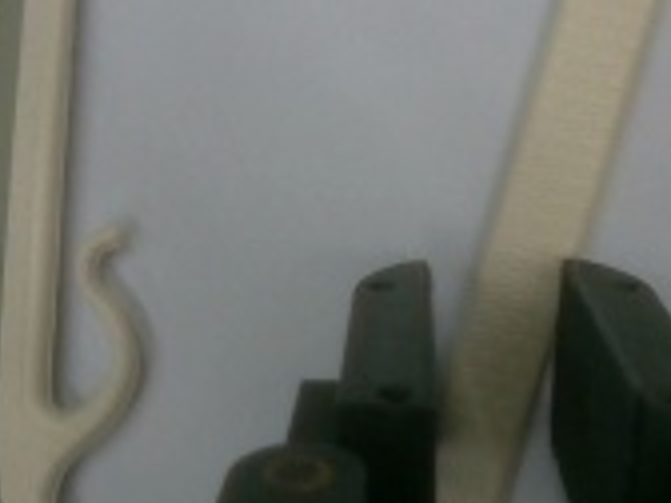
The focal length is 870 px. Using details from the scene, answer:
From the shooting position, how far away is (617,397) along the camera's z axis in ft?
0.238

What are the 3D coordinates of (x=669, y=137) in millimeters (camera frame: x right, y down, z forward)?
(42, -14, 105)

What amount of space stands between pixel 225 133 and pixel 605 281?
0.054 meters

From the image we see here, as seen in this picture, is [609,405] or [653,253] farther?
[653,253]

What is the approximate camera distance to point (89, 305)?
0.121 m

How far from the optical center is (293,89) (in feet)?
0.375

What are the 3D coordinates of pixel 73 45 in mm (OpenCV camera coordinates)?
(-34, -27, 120)

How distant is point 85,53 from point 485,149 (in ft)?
0.179

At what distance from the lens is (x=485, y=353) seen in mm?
92

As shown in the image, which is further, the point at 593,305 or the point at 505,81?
the point at 505,81

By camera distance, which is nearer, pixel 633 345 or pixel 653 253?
pixel 633 345

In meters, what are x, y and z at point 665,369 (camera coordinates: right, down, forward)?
(0.028, 0.010, 0.071)

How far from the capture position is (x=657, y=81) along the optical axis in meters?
0.105

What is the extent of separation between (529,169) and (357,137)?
0.022 metres

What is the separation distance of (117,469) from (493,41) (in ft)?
0.248

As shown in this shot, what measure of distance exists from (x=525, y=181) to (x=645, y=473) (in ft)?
0.158

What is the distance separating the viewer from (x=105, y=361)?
0.120 meters

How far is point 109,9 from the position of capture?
0.390ft

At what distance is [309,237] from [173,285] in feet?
0.064

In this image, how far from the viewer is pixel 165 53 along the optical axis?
0.385 ft

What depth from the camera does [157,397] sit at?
0.119 metres
